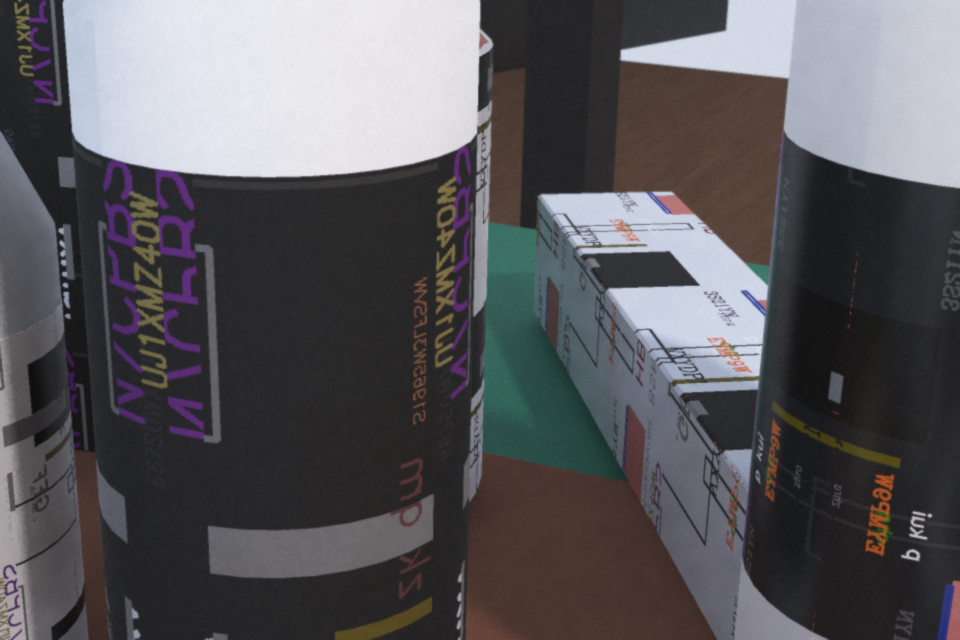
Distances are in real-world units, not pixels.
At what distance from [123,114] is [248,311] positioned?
32 millimetres

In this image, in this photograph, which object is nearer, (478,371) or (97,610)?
(97,610)

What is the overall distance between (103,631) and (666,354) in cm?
13.8

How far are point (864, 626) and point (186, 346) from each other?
0.364ft

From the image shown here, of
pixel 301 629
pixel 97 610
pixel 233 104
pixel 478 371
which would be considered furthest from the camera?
pixel 478 371

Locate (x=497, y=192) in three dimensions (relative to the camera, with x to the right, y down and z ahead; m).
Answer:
(0.039, -0.288, 3.379)

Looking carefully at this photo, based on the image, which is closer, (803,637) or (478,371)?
(803,637)

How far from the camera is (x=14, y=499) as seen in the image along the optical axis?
0.26 m

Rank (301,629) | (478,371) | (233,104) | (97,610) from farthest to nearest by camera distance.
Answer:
(478,371)
(97,610)
(301,629)
(233,104)

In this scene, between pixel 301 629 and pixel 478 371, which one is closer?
pixel 301 629

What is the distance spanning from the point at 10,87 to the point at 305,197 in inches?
6.79

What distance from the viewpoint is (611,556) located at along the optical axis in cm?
33.8

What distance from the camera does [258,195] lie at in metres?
0.20

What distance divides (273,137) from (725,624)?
0.496 ft

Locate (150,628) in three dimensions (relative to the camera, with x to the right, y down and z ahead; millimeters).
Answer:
(-52, 49, 236)

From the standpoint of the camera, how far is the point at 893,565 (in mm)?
224

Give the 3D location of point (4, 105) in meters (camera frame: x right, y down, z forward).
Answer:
(-0.112, -0.050, 0.352)

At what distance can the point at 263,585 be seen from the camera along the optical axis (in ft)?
0.74

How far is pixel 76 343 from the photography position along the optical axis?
370 millimetres

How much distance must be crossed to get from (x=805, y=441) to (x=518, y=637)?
0.10 meters

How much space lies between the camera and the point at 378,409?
0.725ft

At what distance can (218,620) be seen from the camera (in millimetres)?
229

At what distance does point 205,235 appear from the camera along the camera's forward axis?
0.679 ft
